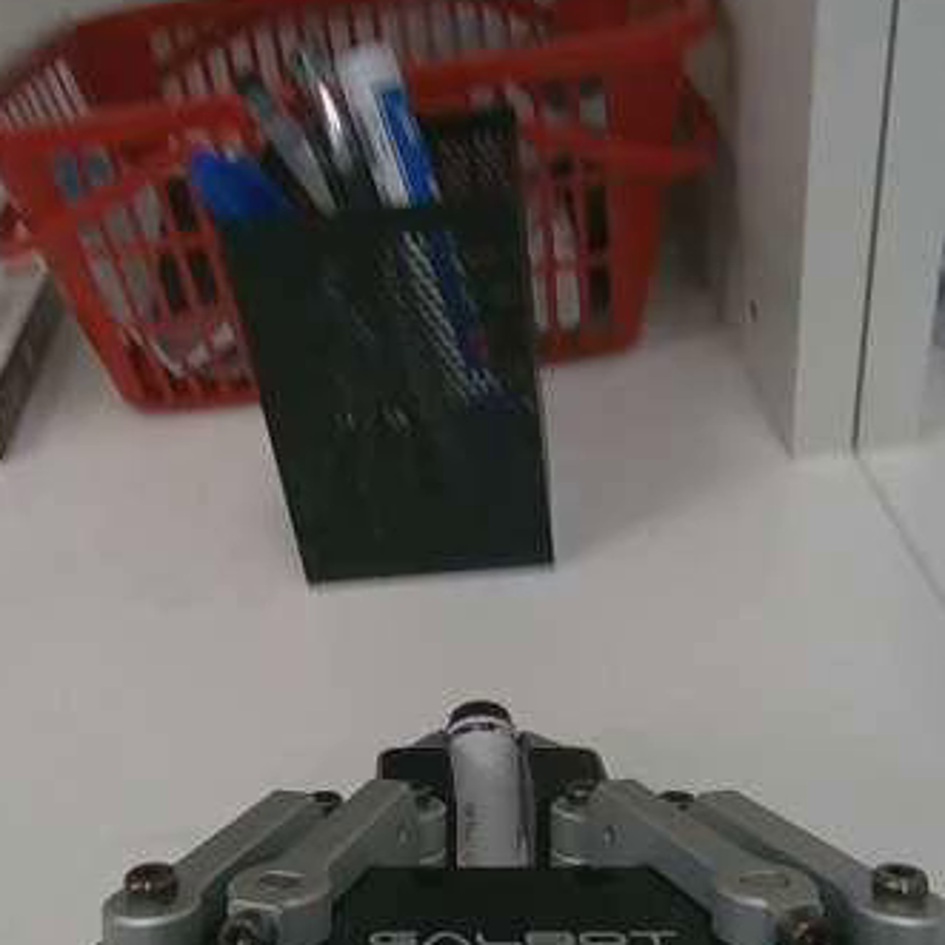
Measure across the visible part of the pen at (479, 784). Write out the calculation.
True span ≈ 1.3 cm
Opposite edges: (453, 787), (529, 781)
Apparent span = sqrt((529 - 453)^2 + (787 - 781)^2) = 76 px
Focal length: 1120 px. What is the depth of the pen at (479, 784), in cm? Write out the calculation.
Depth = focal length * true span / apparent span = 1120 * 1.3 / 76 = 19.2 cm
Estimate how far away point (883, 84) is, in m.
0.274
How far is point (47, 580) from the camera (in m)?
0.340
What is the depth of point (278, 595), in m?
0.319
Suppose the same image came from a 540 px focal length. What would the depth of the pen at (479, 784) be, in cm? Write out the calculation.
Depth = focal length * true span / apparent span = 540 * 1.3 / 76 = 9.2 cm
